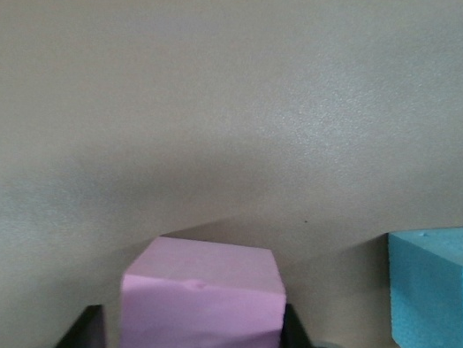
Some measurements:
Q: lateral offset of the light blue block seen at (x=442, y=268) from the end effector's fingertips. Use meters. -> 0.101 m right
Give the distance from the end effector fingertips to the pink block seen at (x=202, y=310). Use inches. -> 1.5 in
